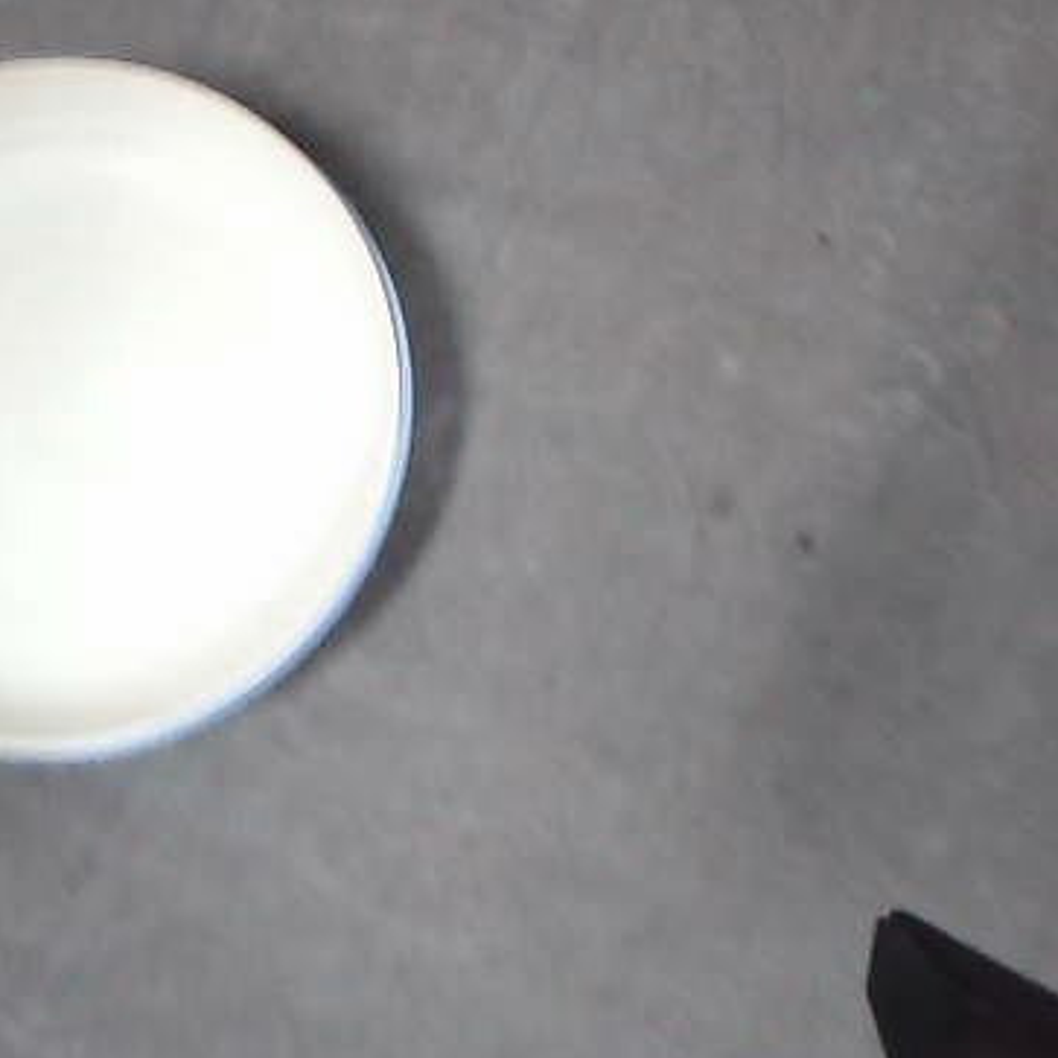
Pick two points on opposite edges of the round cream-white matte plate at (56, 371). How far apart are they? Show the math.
True size ≈ 20.1 cm
Edges: (53, 59), (53, 756)
Size in the image = 756 - 59 = 697 px
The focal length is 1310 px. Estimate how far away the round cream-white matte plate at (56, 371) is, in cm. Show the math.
Depth = focal length × true size / size in the image = 1310 × 20.1 / 697 = 37.8 cm
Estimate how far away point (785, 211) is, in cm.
37.3
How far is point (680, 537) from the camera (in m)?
0.366
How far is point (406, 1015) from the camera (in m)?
0.363
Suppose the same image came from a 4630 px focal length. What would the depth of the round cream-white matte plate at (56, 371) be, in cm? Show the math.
Depth = focal length × true size / size in the image = 4630 × 20.1 / 697 = 133.5 cm
